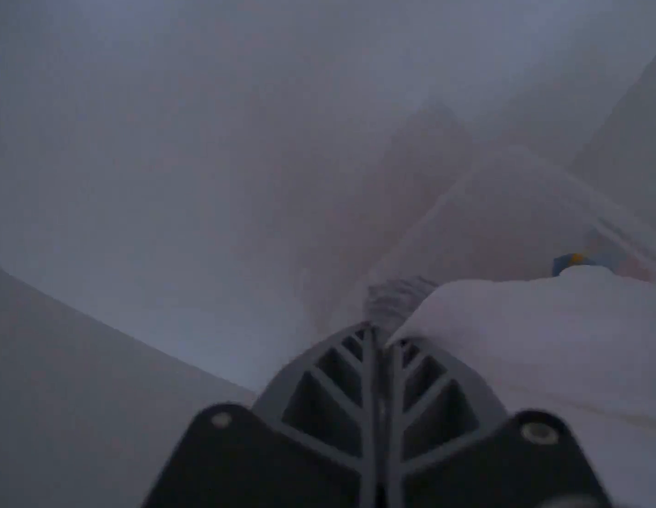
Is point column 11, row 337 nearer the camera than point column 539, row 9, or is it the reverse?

point column 11, row 337

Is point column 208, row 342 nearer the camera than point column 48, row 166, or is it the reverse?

point column 48, row 166

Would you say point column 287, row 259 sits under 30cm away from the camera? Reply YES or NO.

NO

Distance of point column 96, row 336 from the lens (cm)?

53.8cm

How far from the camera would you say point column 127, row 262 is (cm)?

54.4cm

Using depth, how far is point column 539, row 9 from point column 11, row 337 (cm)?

74.5cm

